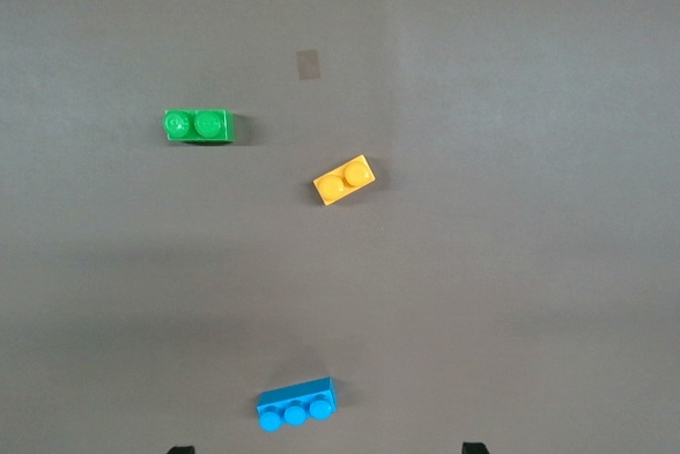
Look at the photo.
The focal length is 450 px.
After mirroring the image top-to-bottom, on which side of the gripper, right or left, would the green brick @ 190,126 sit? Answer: left
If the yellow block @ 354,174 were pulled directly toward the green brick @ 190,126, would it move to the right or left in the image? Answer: left
